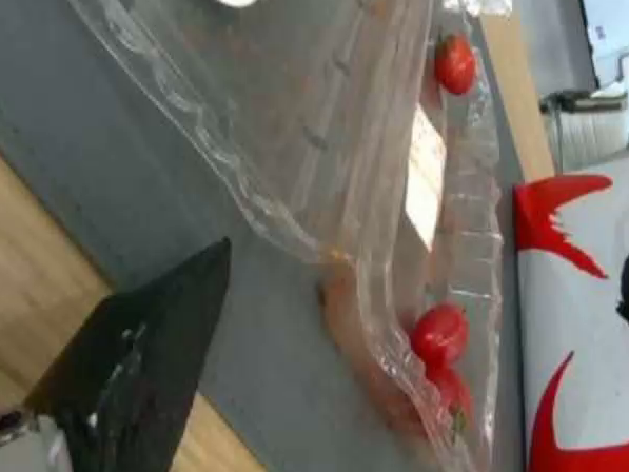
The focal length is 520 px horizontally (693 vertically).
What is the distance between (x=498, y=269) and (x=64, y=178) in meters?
0.187

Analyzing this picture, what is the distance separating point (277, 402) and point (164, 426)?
1.99 inches

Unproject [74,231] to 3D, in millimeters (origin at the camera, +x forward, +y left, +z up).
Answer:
(103, 45, 0)

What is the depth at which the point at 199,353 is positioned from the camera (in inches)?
4.26

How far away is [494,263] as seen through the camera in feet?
0.762

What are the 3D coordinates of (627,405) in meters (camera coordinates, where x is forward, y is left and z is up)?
(0.291, -0.195, -0.079)

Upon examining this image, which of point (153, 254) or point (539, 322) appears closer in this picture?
point (153, 254)

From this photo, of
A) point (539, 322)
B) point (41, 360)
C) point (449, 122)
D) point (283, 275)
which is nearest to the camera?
point (41, 360)

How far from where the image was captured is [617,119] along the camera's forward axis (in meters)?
2.213

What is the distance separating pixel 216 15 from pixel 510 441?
0.904 ft

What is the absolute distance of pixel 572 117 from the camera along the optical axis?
223.9cm

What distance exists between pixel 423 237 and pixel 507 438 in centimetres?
15.3

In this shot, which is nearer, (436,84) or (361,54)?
(361,54)

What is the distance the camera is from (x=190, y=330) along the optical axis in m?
0.104

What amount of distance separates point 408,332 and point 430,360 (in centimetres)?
1.2

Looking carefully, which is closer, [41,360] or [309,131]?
[41,360]

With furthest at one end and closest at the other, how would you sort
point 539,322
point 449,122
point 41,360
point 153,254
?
point 539,322 → point 449,122 → point 153,254 → point 41,360

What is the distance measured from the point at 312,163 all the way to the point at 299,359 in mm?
48

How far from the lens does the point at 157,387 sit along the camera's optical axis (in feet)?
0.296

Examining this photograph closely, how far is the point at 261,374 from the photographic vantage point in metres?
0.137

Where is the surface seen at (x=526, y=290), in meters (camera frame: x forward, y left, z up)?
(0.398, -0.174, -0.033)

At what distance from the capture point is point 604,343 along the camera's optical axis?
318 millimetres

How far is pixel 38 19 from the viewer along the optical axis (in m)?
0.104
